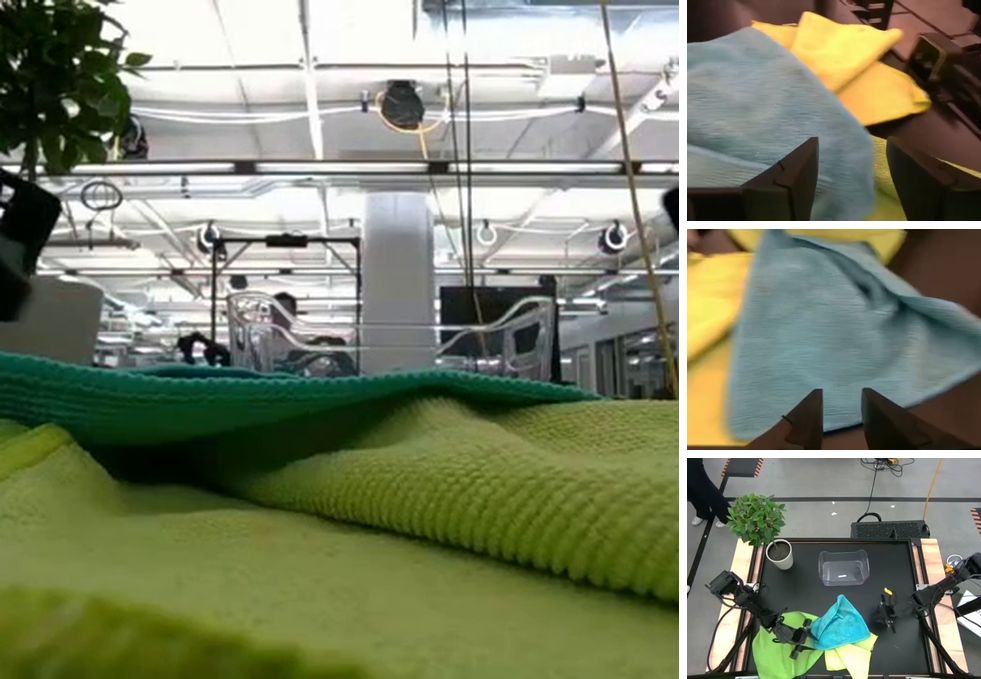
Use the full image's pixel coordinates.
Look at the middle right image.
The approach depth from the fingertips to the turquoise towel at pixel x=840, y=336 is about 12.1 centimetres.
